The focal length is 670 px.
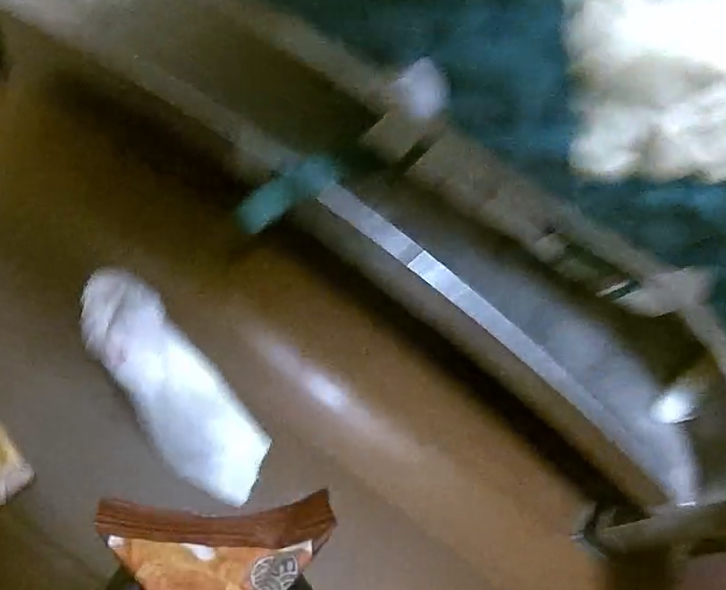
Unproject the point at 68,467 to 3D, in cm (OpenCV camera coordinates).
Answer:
(-16.6, 9.6, 34.1)

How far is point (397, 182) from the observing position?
0.370m

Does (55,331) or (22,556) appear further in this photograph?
(55,331)

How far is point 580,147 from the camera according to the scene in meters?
0.243

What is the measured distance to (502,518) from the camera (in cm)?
43.5

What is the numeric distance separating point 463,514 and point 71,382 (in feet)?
0.871

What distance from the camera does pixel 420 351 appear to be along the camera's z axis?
46.5 centimetres

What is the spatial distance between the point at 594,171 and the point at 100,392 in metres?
0.293

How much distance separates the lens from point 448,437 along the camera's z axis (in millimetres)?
445

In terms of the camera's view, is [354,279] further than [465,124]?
Yes

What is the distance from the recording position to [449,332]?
1.275ft

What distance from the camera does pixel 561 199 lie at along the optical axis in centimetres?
27.7

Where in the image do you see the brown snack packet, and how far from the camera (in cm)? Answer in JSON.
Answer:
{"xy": [216, 560], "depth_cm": 12.1}

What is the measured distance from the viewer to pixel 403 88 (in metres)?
0.266

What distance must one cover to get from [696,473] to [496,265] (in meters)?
0.182

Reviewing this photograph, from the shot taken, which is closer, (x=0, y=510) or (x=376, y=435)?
(x=0, y=510)

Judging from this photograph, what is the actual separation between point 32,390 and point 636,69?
0.348 m

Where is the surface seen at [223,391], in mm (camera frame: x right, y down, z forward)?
(-81, 56, 377)
